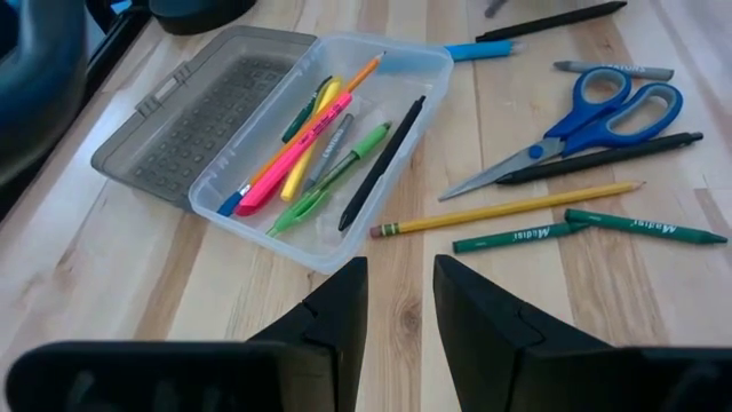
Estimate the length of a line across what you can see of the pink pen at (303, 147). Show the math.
Real size ≈ 13.7 cm
Edges: (240, 214), (352, 96)
Size in pixels = √((352 − 240)² + (214 − 96)²) = 163 px
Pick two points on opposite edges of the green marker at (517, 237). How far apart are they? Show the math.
Real size ≈ 9.1 cm
Edges: (453, 248), (589, 225)
Size in pixels = √((589 − 453)² + (248 − 225)²) = 138 px
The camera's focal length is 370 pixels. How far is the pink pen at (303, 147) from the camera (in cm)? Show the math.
Depth = focal length × real size ÷ size in pixels = 370 × 13.7 ÷ 163 = 31.1 cm
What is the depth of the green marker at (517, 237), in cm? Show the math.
Depth = focal length × real size ÷ size in pixels = 370 × 9.1 ÷ 138 = 24.4 cm
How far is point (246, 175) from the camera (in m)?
0.309
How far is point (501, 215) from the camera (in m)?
0.262
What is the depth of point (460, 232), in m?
0.260
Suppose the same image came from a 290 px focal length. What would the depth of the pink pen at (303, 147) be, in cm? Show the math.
Depth = focal length × real size ÷ size in pixels = 290 × 13.7 ÷ 163 = 24.4 cm
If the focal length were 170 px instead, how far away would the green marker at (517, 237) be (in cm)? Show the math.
Depth = focal length × real size ÷ size in pixels = 170 × 9.1 ÷ 138 = 11.2 cm
